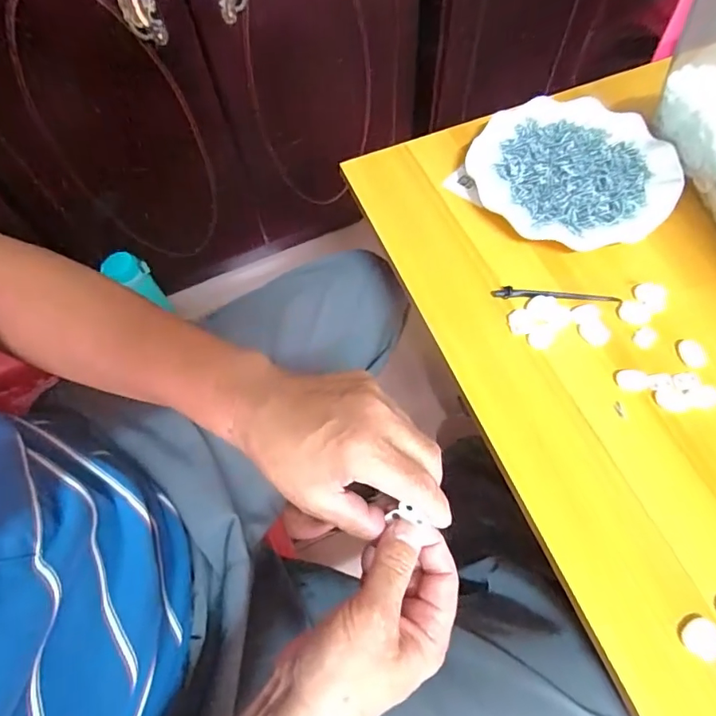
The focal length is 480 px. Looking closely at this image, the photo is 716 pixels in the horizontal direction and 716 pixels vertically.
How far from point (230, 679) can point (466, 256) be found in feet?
1.27

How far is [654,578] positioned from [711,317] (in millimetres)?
220

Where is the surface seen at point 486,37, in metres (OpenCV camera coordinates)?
(0.223, -0.555, 0.831)

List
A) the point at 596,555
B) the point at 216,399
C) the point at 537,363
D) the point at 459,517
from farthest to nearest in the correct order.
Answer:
the point at 459,517 → the point at 537,363 → the point at 596,555 → the point at 216,399

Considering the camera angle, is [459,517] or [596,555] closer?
[596,555]

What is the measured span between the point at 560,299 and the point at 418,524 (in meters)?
0.23

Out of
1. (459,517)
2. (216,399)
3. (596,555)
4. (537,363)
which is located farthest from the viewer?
(459,517)

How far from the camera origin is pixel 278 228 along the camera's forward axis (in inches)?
38.77

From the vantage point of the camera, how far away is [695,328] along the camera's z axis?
1.291 ft

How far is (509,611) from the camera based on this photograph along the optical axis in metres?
0.37

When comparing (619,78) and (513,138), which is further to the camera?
(619,78)

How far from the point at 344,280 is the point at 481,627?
340mm

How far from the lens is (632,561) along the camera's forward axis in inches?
12.80

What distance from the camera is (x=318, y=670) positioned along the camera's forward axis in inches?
9.66

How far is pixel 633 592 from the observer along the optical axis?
1.040 ft

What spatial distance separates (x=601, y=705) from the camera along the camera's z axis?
0.30 meters

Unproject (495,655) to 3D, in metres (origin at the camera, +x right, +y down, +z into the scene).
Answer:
(0.096, 0.208, 0.334)

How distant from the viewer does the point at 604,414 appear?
0.37 metres

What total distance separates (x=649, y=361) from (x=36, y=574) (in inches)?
17.24

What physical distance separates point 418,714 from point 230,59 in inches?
31.77

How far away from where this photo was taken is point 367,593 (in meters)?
0.26

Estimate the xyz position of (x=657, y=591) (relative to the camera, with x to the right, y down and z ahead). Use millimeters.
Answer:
(197, 153, 314)
